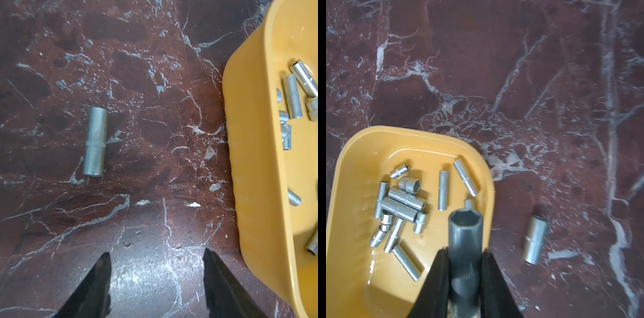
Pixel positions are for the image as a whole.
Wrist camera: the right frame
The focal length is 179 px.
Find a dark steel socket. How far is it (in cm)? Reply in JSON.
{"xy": [466, 234], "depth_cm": 7.6}
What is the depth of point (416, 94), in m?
0.24
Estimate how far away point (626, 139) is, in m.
0.20
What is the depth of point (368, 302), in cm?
23.8
